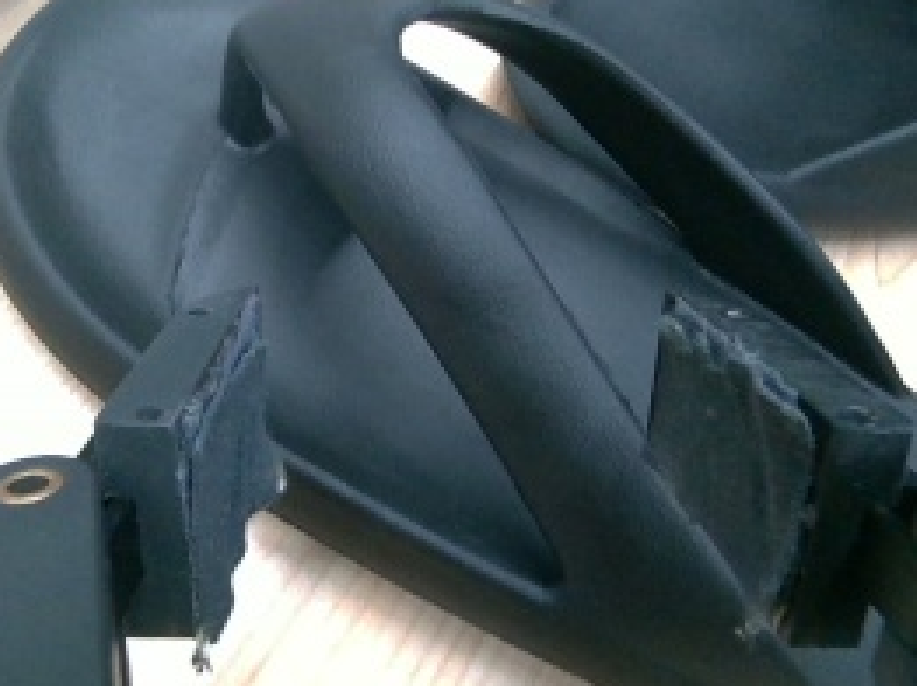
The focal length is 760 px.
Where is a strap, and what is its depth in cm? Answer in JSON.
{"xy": [316, 61], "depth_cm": 14.2}
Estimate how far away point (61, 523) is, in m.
0.065
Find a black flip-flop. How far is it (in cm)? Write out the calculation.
Position in the image: (222, 148)
Edge pixels: (350, 556), (640, 85)
Apparent size = sqrt((640 - 350)^2 + (556 - 85)^2) = 553 px
Real size ≈ 11.8 cm
Depth = focal length * real size / apparent size = 760 * 11.8 / 553 = 16.2 cm
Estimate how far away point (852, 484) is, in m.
0.072
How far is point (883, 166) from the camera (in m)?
0.221
